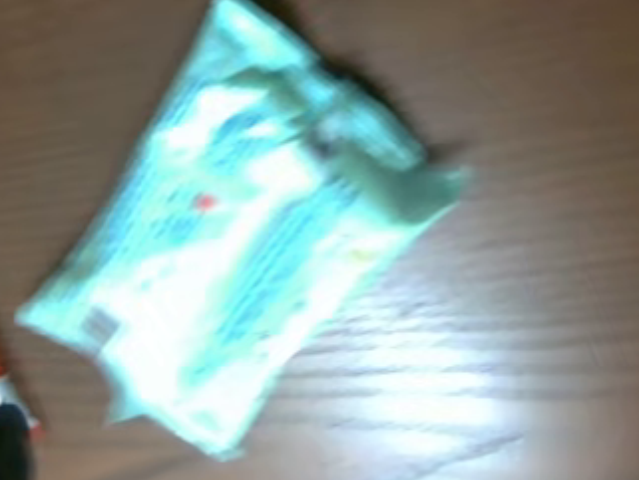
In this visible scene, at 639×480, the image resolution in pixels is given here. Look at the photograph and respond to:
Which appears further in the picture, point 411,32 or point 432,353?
point 432,353

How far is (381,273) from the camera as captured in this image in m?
0.204

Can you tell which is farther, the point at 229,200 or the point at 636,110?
the point at 229,200

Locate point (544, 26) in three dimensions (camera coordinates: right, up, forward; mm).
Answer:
(60, 57, 169)

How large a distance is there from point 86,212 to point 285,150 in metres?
0.073

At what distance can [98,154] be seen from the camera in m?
0.202

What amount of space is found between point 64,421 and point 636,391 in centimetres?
20.3

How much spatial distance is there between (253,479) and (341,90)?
149 millimetres

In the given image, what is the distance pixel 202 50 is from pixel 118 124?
0.119 feet

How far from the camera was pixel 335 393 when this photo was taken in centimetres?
22.5

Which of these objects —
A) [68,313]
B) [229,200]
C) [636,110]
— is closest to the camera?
[636,110]

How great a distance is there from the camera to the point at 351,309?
21.1 cm

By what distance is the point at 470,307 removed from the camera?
0.670ft

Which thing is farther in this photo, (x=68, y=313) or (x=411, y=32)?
(x=68, y=313)

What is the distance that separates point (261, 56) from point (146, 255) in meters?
0.077

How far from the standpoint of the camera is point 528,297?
0.657 feet

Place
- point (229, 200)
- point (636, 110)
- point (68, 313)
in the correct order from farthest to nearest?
1. point (68, 313)
2. point (229, 200)
3. point (636, 110)

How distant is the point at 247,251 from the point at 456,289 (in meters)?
0.066

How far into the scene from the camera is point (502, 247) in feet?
0.639

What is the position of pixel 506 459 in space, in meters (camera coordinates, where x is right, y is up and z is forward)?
(0.065, -0.075, 0.225)

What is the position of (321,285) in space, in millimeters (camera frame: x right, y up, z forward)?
(1, -14, 204)

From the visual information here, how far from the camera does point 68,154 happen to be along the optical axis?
0.204 m

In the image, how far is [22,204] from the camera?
213mm
